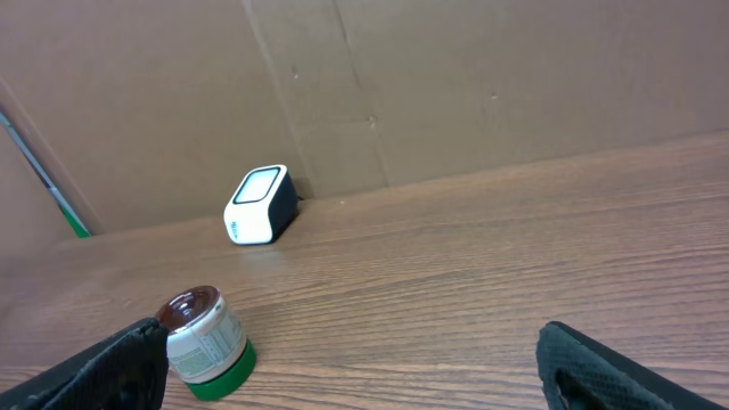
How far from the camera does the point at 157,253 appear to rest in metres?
0.688

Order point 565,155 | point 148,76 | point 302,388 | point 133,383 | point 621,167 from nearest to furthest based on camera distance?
point 133,383, point 302,388, point 621,167, point 565,155, point 148,76

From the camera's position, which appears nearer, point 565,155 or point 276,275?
point 276,275

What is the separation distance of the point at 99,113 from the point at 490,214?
31.03 inches

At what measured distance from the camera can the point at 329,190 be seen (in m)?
0.695

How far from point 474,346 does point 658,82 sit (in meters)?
0.448

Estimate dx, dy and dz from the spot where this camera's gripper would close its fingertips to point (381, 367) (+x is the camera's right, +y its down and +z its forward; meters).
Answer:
(0.017, 0.104, 0.218)

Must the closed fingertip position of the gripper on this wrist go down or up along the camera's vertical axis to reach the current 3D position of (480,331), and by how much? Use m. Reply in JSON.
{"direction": "down", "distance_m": 0.075}

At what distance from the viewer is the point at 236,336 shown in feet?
1.105

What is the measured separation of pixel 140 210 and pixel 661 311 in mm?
959

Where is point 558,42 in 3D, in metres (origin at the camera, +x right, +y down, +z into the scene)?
(0.265, -0.216, 0.491)

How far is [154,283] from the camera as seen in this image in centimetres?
58.0

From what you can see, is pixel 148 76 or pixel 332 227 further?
pixel 148 76

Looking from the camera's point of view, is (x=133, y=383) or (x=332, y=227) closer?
(x=133, y=383)

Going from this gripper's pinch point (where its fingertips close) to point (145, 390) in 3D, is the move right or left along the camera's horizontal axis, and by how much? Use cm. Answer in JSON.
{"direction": "left", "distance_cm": 5.0}

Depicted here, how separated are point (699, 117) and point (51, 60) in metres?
1.107

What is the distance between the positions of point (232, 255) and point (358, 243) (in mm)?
216

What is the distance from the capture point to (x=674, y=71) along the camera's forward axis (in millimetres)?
474

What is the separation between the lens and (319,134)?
645 millimetres

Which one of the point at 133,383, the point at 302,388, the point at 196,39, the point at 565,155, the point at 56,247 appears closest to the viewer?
the point at 133,383

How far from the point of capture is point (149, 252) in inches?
27.54

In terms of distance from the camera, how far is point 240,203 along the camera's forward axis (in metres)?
0.596

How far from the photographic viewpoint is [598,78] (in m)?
0.499

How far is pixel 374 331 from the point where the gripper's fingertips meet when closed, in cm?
27.2

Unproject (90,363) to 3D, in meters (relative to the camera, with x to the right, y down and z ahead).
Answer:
(-0.051, 0.030, 0.069)

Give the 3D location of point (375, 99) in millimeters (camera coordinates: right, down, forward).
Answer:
(23, -166, 590)

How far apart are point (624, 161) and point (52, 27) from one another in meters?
0.992
